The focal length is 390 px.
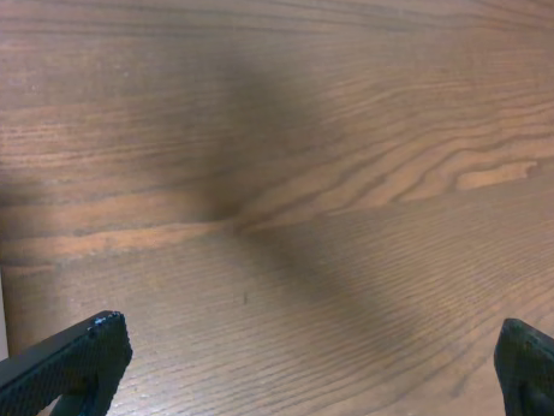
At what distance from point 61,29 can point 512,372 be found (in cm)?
39.6

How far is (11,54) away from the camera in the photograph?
32.6 cm

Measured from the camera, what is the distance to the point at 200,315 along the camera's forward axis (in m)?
0.30

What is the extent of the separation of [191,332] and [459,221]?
27.2cm

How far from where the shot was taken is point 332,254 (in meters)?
0.34

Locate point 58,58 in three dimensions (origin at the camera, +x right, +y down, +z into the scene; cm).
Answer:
(-18.0, -12.4, 33.4)

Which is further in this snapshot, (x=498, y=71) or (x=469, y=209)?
(x=498, y=71)

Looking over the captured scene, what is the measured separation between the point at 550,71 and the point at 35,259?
1.959 feet

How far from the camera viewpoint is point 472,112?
1.389 feet

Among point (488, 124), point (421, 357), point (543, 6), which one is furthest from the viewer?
point (543, 6)

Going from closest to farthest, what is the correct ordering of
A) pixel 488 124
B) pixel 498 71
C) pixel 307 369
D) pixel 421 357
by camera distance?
pixel 307 369 < pixel 421 357 < pixel 488 124 < pixel 498 71

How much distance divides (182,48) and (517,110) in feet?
1.25

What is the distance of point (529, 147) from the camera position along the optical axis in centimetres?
42.9

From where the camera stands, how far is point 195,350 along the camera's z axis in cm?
29.6

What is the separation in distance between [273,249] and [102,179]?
14.6 centimetres

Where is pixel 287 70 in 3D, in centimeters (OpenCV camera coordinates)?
(1.1, -13.5, 38.2)

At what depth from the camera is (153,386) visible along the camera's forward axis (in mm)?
284

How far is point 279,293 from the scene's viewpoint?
0.32m

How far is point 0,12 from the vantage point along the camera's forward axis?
1.093ft

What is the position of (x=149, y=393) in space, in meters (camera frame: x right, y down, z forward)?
(-0.089, 0.131, 0.283)

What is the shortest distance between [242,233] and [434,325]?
0.628 ft

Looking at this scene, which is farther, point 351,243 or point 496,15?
point 496,15

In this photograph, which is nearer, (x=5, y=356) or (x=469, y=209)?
(x=5, y=356)
